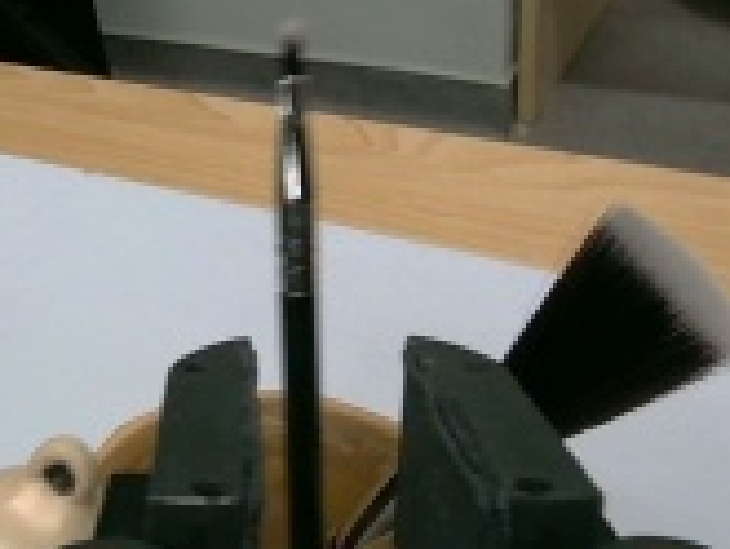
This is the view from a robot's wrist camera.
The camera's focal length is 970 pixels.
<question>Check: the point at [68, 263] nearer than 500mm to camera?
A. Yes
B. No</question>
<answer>A</answer>
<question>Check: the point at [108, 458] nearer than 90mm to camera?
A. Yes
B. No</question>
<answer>B</answer>
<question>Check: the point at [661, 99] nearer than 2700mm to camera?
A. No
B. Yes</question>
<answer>B</answer>
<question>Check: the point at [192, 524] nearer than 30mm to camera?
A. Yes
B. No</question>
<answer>B</answer>
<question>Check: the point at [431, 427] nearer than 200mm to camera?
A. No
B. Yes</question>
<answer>B</answer>
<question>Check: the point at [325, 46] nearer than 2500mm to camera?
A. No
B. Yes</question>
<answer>B</answer>
